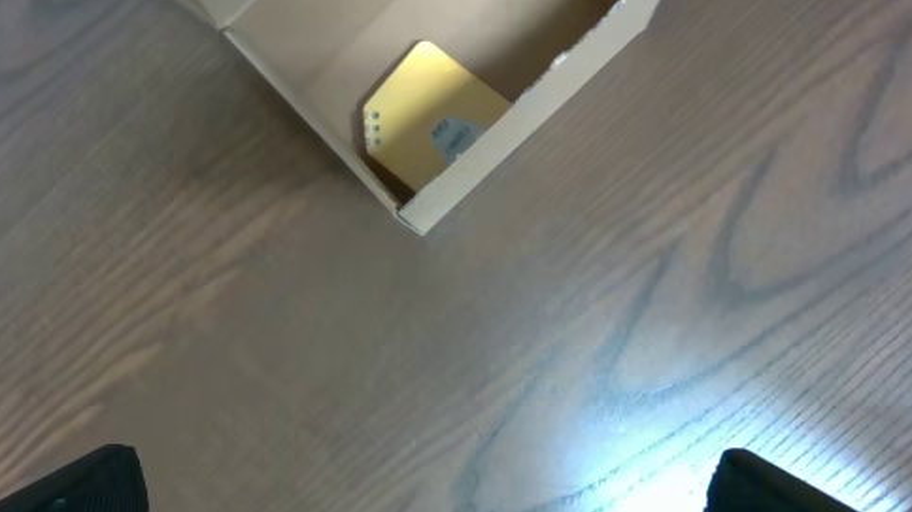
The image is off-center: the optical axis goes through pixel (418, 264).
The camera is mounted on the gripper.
Input: Output the position of the yellow notepad minus the position of the fingertips, along camera axes x right, y down, z forward, in m.
Output: (0.011, -0.130, 0.288)
